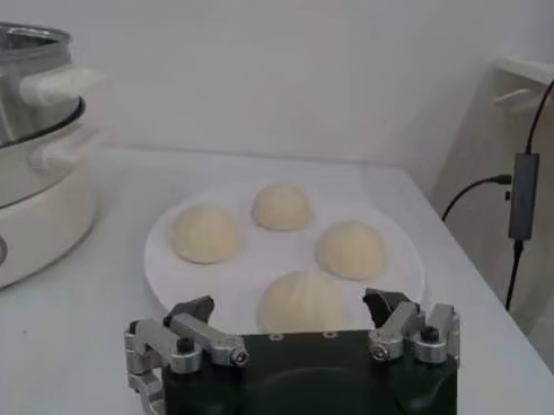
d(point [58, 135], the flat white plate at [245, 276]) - 23.9 centimeters
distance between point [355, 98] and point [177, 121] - 33.0 centimeters
